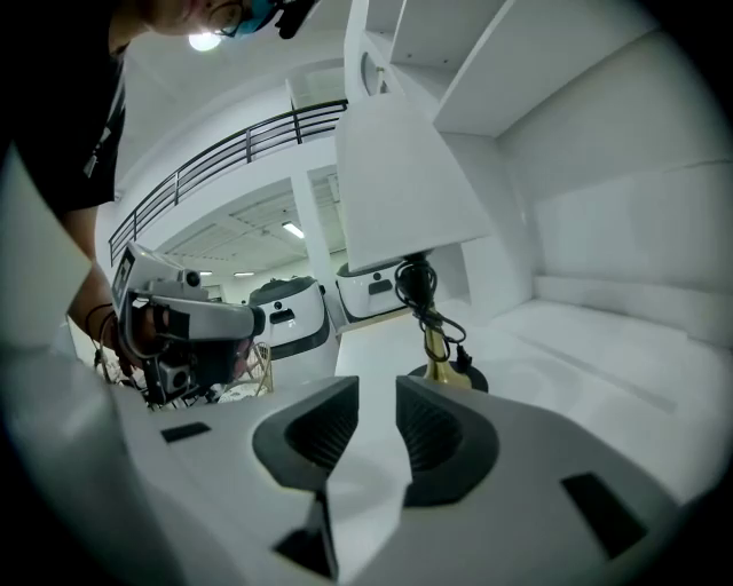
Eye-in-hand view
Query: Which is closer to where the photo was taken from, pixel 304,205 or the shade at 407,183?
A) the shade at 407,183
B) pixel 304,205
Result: A) the shade at 407,183
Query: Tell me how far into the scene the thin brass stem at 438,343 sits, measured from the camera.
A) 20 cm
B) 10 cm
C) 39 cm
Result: A) 20 cm
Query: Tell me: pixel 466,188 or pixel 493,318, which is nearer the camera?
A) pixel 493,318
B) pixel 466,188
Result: B) pixel 466,188
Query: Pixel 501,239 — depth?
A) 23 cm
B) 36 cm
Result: B) 36 cm
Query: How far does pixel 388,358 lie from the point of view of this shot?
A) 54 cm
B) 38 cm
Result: B) 38 cm
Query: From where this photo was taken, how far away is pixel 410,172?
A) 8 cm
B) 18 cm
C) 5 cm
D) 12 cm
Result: D) 12 cm
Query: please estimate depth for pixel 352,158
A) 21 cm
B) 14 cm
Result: B) 14 cm
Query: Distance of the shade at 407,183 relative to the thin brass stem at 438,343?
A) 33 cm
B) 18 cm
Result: B) 18 cm
